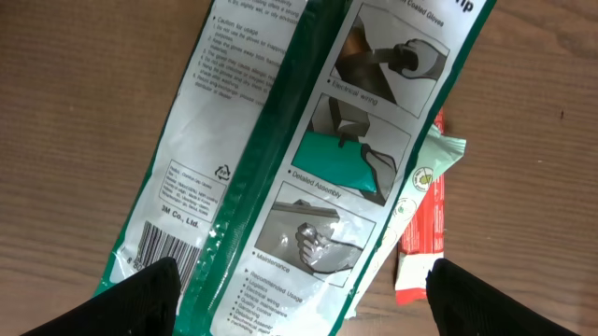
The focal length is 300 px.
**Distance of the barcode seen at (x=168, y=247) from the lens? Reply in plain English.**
The barcode seen at (x=168, y=247) sits about 16.4cm away.

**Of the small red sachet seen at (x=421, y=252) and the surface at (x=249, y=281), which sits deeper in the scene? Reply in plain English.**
I think the small red sachet seen at (x=421, y=252).

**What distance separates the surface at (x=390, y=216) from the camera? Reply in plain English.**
Roughly 15.2cm.

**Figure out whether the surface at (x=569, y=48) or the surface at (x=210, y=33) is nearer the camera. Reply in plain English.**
The surface at (x=210, y=33) is closest.

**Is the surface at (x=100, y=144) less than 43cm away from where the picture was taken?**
yes

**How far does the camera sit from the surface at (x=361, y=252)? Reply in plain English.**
I'd estimate 15.2cm.

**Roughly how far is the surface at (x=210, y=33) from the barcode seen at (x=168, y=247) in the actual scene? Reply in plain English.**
Just about 11.7cm.

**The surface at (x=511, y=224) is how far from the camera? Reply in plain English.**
The camera is 19.7cm from the surface at (x=511, y=224).

